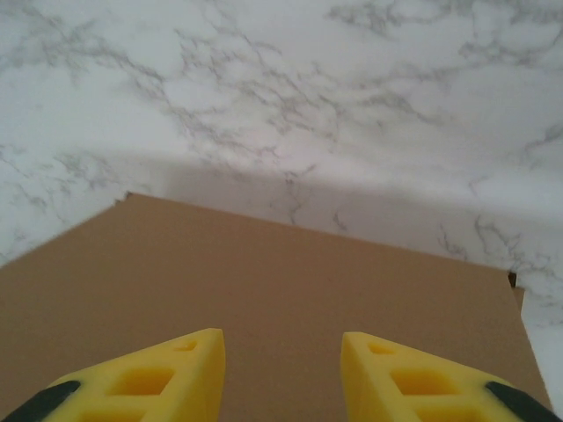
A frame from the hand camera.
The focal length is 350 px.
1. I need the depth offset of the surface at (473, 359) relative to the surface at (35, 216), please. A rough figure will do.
-8 inches
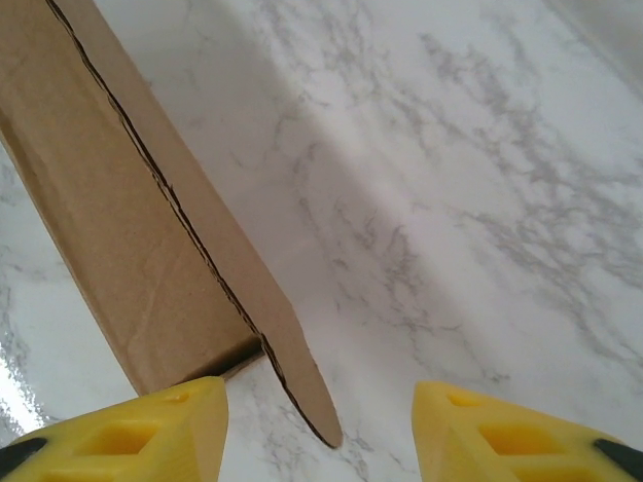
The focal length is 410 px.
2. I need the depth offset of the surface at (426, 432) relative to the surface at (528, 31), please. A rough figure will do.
-14 inches
